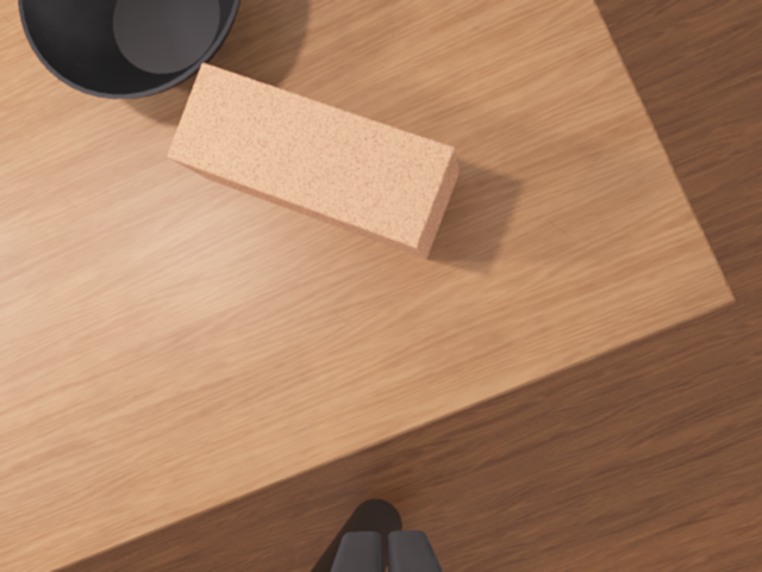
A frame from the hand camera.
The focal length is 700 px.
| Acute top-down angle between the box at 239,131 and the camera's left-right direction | 21 deg |
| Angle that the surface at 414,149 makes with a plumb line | 90 deg |
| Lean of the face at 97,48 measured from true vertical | 36 deg |
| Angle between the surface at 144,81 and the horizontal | 54 deg |
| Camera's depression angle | 81 deg |
